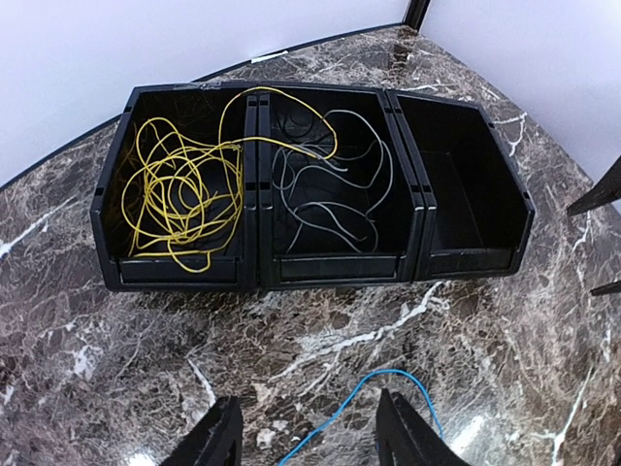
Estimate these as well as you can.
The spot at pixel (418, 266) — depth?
10 in
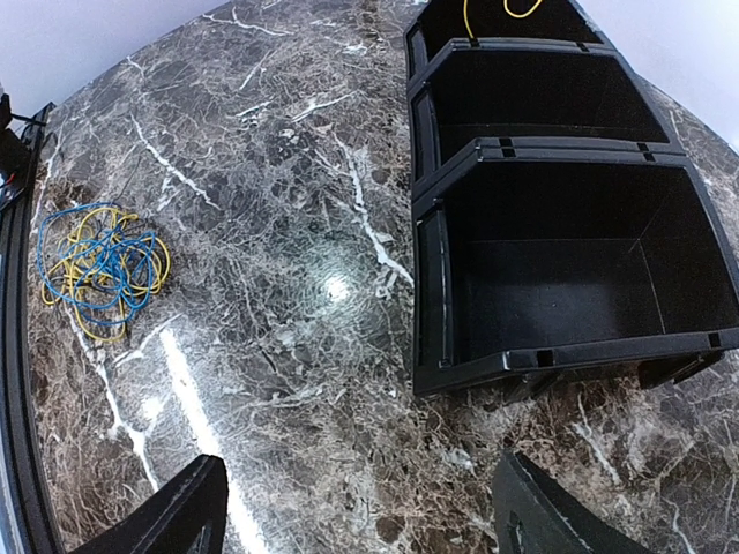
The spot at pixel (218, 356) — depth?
10 in
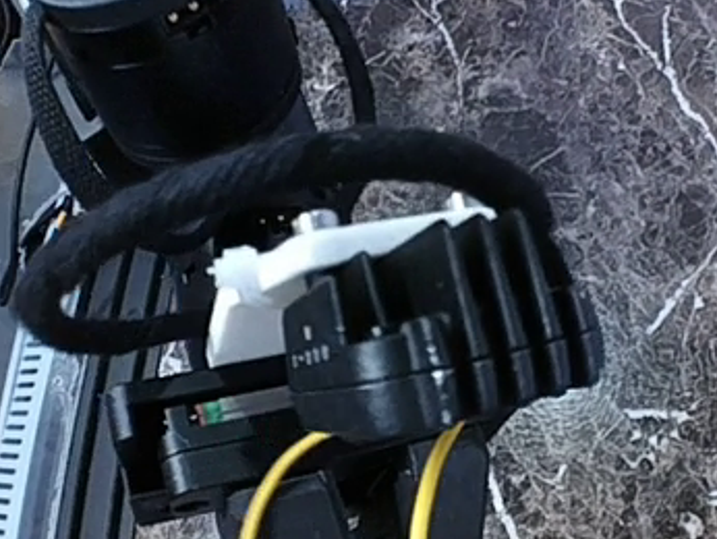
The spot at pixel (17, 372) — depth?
19 in
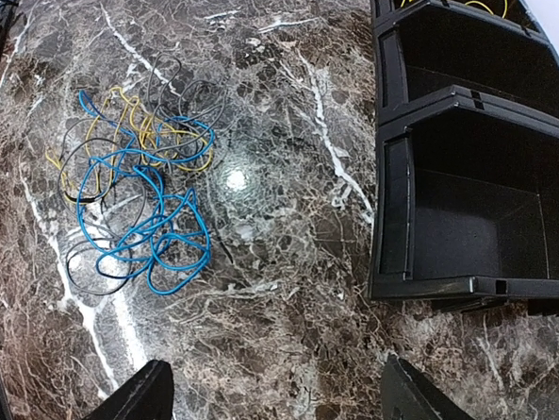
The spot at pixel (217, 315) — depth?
8 in
